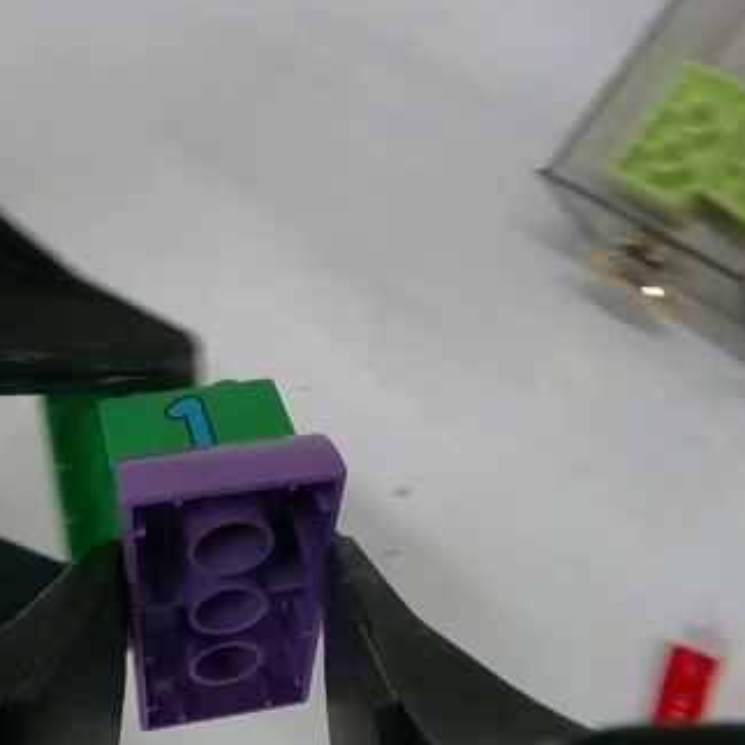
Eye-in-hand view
Is it wrong to say the purple lego at (227, 526) isn't to the left of the green brick at (706, 109)? yes
Suppose the photo is turned upside down. Does the green brick at (706, 109) end up nearer the bottom than the purple lego at (227, 526)? yes
If a ripple spread out evenly in all directions from the camera, which object would it pass second, the green brick at (706, 109) or the purple lego at (227, 526)? the green brick
From the camera's view, would pushing the green brick at (706, 109) on its right side make it slide toward the purple lego at (227, 526)? yes
